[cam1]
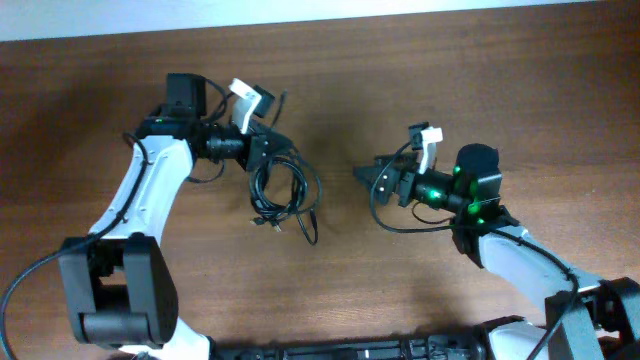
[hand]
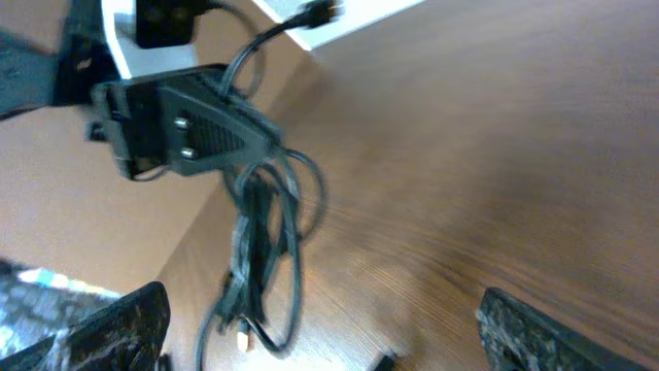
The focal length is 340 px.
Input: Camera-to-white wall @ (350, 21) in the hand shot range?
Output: It's about 741 millimetres away.
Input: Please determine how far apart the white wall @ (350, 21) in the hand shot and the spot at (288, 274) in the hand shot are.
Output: 582 millimetres
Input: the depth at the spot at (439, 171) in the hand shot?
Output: Its depth is about 328 millimetres.
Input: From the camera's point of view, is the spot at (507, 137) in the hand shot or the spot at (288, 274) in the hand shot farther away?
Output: That would be the spot at (288, 274) in the hand shot.
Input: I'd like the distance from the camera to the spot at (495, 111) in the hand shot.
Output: It's 315 millimetres away.
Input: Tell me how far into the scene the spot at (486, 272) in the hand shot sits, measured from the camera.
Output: Roughly 240 millimetres.
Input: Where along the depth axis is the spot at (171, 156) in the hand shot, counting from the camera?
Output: Maybe 229 millimetres.
